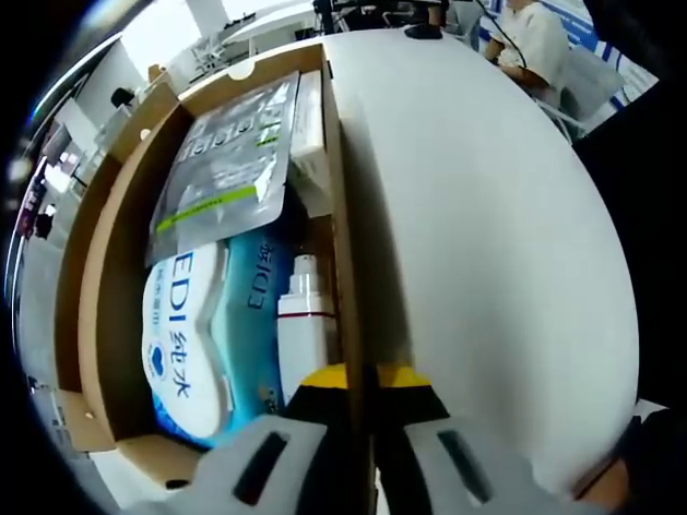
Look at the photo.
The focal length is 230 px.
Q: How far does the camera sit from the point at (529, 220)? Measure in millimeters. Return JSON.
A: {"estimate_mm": 155}
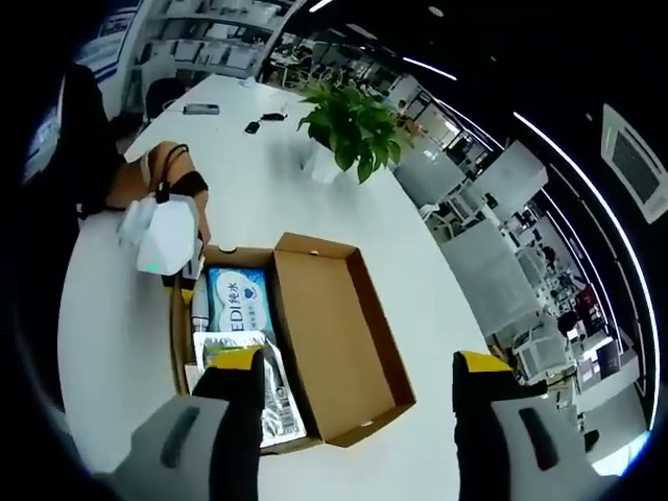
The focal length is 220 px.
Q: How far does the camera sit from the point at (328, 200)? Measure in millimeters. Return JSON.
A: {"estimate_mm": 666}
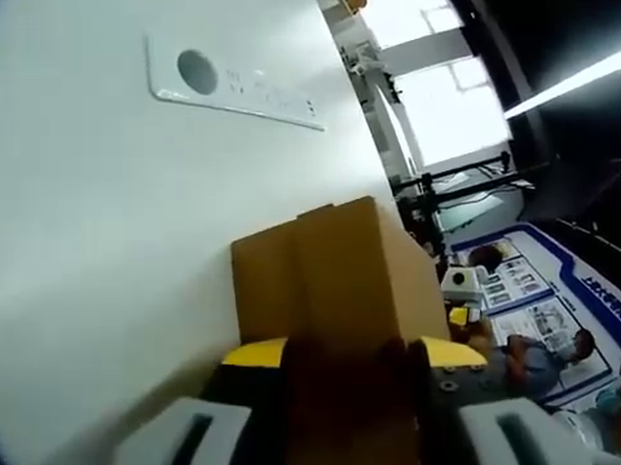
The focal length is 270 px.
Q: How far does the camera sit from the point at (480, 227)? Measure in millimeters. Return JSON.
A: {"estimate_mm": 4289}
